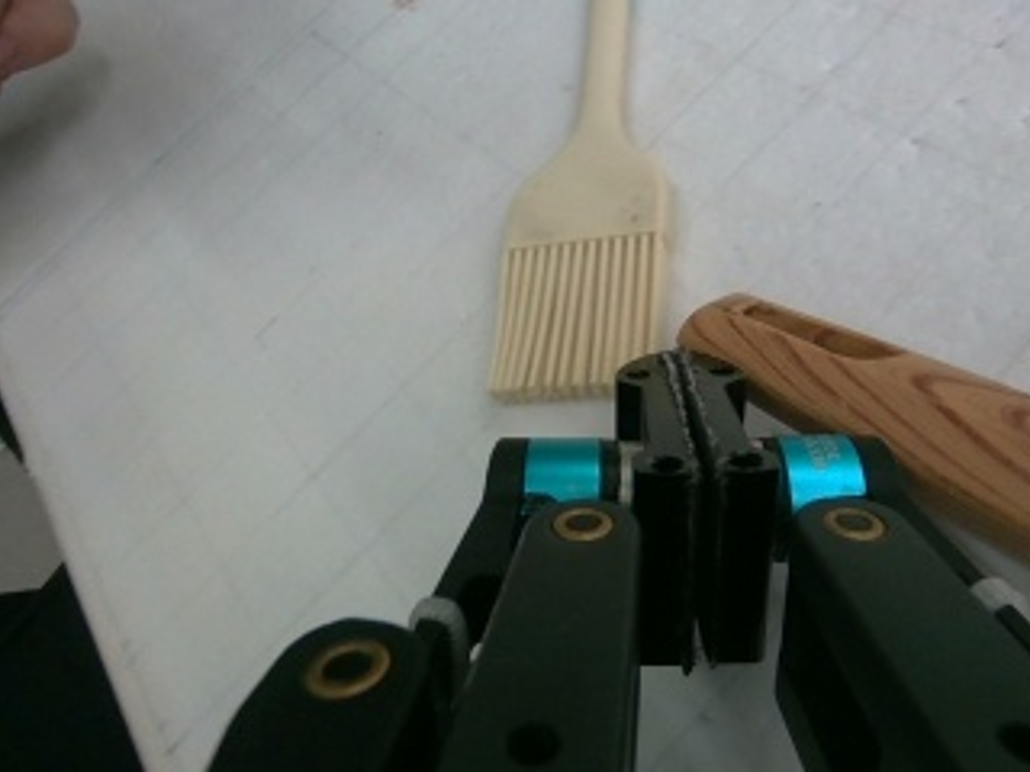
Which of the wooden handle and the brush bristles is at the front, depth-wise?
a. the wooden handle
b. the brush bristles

a.

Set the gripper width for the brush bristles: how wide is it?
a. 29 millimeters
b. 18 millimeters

a.

